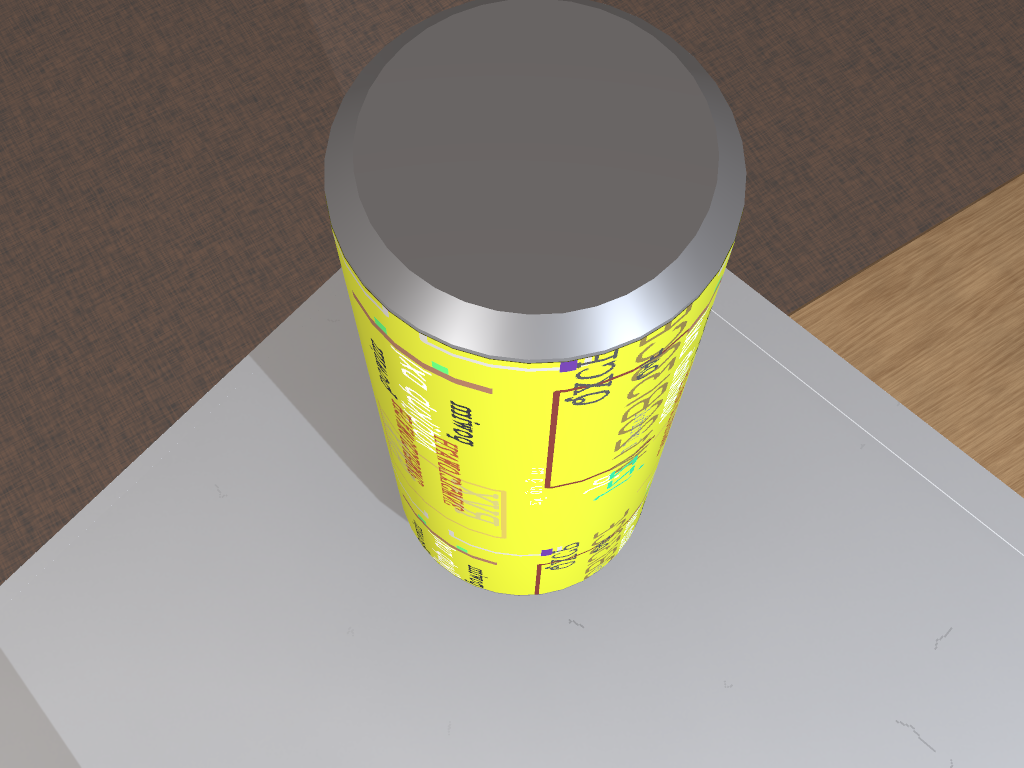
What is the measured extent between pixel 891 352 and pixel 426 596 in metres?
0.594

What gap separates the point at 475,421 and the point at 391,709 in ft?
0.361

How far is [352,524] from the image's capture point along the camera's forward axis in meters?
0.281

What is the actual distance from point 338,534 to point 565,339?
5.47 inches

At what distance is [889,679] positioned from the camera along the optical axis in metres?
0.270

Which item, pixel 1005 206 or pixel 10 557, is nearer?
pixel 1005 206

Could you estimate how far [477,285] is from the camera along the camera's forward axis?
0.154 m

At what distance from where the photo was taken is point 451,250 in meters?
0.156

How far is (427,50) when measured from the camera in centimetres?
16.6

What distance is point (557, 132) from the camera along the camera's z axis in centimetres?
16.2

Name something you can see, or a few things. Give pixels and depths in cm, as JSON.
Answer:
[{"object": "can", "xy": [531, 271], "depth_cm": 15.5}]

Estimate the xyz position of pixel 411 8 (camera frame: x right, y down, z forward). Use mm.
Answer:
(-131, -490, 1709)

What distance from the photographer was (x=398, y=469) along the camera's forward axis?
236mm

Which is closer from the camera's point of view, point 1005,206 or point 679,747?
point 679,747

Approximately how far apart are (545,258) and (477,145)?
0.018 m

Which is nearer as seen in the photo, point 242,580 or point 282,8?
point 242,580

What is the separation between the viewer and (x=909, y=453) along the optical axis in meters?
0.287

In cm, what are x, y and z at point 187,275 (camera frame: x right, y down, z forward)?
(-38.7, -13.0, 156.4)
